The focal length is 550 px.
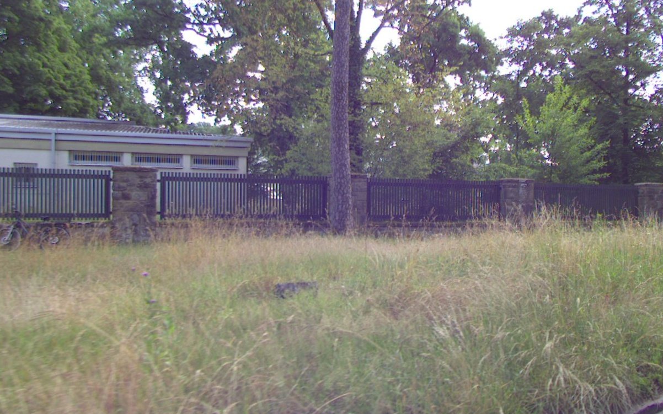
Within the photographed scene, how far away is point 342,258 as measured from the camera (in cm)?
829

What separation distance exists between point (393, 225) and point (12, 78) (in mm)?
27450

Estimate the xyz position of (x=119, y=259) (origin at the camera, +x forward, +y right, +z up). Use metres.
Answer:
(8.97, -3.40, -0.82)

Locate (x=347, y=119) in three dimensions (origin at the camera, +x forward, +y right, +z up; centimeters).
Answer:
(1976, 59, 305)

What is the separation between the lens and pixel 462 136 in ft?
66.1

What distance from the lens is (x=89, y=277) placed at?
303 inches

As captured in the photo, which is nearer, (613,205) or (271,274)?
(271,274)

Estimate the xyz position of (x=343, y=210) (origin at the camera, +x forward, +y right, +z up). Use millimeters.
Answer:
(15493, 360, -85)

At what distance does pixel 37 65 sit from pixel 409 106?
22.7 metres

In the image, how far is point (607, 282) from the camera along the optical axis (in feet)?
20.9

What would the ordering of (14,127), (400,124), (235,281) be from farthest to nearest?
1. (14,127)
2. (400,124)
3. (235,281)

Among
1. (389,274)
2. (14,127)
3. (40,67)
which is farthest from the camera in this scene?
(40,67)

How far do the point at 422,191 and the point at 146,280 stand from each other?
43.5 ft

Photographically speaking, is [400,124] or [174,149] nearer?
[400,124]

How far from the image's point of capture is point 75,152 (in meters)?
22.8

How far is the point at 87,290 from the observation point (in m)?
6.88

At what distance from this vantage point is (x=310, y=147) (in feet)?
67.4

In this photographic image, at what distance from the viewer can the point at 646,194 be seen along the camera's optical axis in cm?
1998

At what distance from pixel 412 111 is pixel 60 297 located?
16095 millimetres

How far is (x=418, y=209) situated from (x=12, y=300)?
13.2m

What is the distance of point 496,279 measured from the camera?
609cm

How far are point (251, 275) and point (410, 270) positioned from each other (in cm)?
188

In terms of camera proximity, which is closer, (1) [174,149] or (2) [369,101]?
(2) [369,101]
